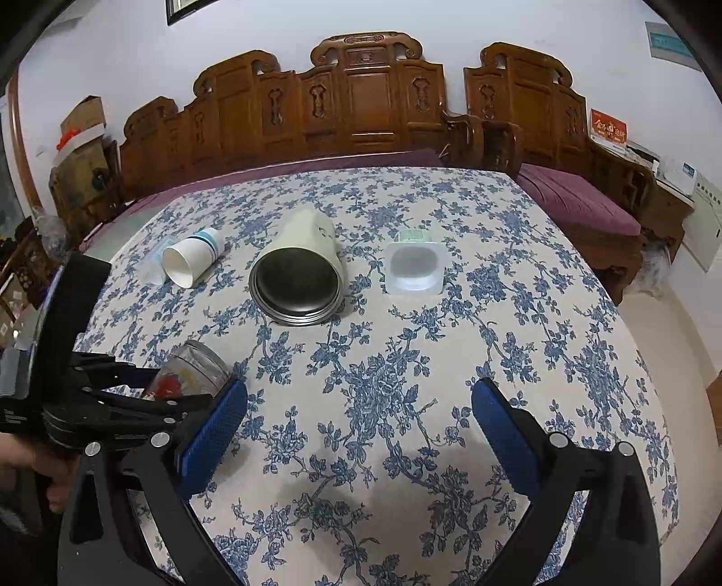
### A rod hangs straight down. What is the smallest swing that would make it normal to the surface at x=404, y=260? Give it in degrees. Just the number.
83

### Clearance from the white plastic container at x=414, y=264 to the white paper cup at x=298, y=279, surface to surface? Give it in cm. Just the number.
4

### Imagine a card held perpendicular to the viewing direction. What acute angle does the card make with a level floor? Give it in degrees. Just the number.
48

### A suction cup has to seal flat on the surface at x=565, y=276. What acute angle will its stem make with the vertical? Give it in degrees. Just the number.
0

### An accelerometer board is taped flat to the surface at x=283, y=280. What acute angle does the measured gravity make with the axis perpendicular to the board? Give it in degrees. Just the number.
69

